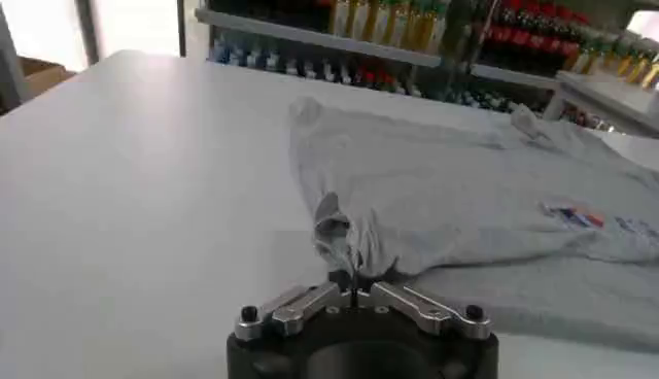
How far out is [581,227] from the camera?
0.338 meters

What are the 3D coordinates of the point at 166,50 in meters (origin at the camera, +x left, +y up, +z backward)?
(0.866, 0.755, -1.780)

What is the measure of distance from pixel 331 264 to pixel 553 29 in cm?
150.9

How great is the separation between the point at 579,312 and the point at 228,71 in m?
0.511

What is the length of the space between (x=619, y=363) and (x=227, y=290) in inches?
10.01

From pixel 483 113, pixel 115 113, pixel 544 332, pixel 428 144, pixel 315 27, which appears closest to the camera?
pixel 544 332

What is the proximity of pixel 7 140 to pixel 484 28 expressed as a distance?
1238mm

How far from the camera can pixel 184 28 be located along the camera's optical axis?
1098mm

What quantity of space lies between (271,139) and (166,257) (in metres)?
0.191

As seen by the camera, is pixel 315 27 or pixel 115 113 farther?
pixel 315 27

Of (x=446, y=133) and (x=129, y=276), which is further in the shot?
(x=446, y=133)

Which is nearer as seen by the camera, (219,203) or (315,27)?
(219,203)

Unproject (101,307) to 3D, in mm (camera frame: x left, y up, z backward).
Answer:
(124, -61, -183)

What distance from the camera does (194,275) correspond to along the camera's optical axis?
0.211 meters

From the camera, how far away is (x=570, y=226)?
0.336 meters

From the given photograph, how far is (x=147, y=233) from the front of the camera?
23.1 cm

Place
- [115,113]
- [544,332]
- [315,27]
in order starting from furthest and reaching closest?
[315,27] > [115,113] > [544,332]

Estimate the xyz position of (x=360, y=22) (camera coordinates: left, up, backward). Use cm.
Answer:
(-10.9, 61.2, -120.5)

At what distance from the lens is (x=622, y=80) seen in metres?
1.093

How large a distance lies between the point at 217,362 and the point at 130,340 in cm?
4.6

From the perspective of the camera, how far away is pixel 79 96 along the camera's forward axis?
367 millimetres

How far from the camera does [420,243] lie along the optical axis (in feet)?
0.832

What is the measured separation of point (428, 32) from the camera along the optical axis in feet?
4.074
